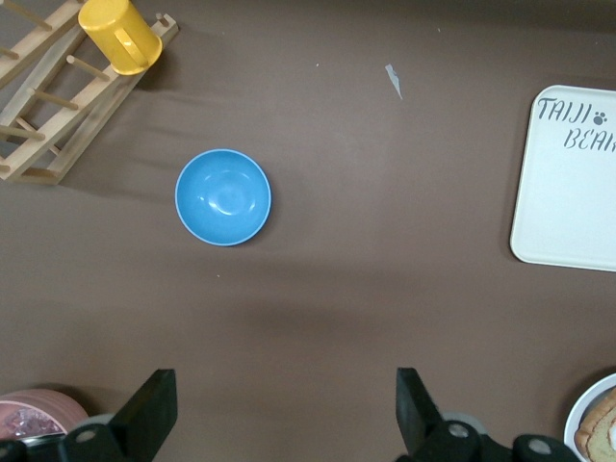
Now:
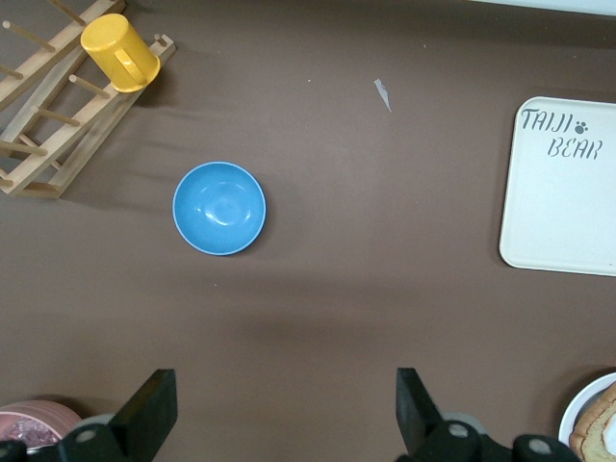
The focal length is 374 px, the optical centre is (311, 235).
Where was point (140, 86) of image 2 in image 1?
[141, 68]
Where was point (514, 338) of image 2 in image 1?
[522, 334]
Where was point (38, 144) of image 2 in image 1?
[35, 128]
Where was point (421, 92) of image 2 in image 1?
[433, 79]
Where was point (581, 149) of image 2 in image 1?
[599, 141]
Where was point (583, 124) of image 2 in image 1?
[602, 115]
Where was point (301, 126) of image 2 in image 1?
[308, 113]
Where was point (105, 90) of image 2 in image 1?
[104, 73]
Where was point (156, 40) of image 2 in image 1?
[158, 20]
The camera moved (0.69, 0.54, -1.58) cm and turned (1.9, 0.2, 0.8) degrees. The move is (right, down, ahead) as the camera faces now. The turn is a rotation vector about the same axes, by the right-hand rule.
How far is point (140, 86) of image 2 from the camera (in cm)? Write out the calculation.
Match in image 1: (141, 68)
Lens distortion: small
With the camera's turn undone = (141, 68) rotated by (-1.9, -0.2, -0.8) degrees = (140, 85)
Disparity in y = 85 − 86 = -1 px, too small to triangulate
Estimated depth ≈ 50.8 cm
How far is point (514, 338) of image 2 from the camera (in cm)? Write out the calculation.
Match in image 1: (522, 334)
Lens distortion: small
With the camera's turn undone = (522, 334) rotated by (-1.9, -0.2, -0.8) degrees = (524, 344)
Disparity in x = 524 − 514 = 10 px
Pixels from centre = 524 − 311 = 213 px
Depth = (focal length × move right − pixels from centre × move ahead) / disparity = (374 × 0.69 − 213 × (-1.58)) / 10 = (258.06 − (-336.54)) / 10 = 594.6 / 10 = 59.5 cm
